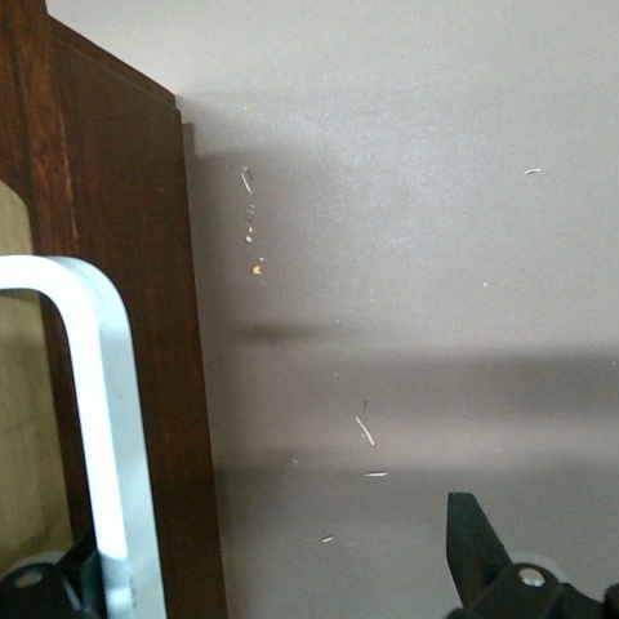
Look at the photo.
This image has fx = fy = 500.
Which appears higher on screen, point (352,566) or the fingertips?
the fingertips
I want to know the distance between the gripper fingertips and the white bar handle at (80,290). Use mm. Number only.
98
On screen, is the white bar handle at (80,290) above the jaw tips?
yes
